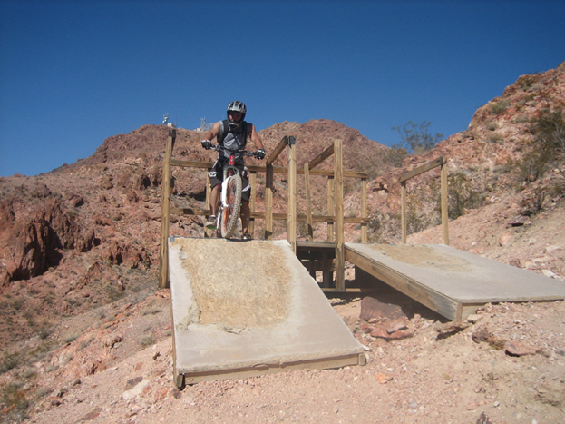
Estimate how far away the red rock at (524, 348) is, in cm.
288.9
